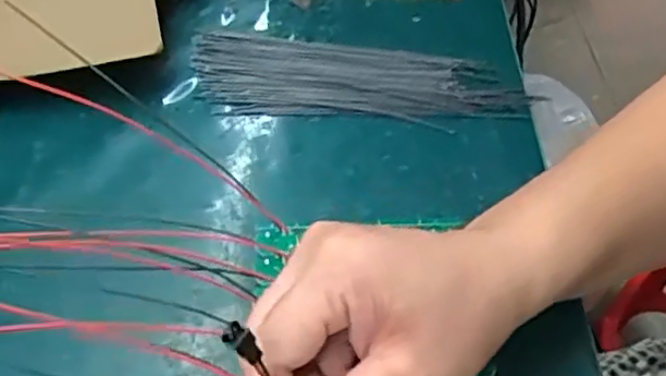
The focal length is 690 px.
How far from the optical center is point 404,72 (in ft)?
1.552

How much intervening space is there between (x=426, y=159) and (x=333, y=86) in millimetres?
90

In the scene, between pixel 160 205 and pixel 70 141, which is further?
pixel 70 141

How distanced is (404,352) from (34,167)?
27.8 cm

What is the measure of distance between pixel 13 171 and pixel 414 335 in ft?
0.926

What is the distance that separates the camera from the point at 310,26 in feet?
1.736

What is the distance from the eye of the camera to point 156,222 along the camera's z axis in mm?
385

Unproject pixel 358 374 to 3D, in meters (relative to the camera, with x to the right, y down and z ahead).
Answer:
(0.009, 0.067, 0.250)

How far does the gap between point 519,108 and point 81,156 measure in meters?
0.283

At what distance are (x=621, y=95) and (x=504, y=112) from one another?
67.89 inches

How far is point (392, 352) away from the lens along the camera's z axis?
245 millimetres

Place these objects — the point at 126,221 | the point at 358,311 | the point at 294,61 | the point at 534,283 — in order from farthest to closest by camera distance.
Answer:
the point at 294,61, the point at 126,221, the point at 534,283, the point at 358,311

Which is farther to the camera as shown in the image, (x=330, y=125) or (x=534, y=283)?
(x=330, y=125)

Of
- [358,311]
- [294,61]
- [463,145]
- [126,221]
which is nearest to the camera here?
[358,311]

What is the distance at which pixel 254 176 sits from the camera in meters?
0.401

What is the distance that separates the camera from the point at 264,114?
0.445 meters

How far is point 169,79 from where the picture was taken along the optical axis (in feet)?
1.554

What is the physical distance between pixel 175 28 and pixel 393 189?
0.764 ft

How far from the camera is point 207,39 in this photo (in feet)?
1.653

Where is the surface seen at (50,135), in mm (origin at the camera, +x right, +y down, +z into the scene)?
(-180, -33, 438)

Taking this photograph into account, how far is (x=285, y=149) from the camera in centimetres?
42.3

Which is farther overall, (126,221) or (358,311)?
(126,221)

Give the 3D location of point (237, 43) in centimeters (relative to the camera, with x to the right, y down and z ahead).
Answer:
(-6.9, -10.6, 49.9)
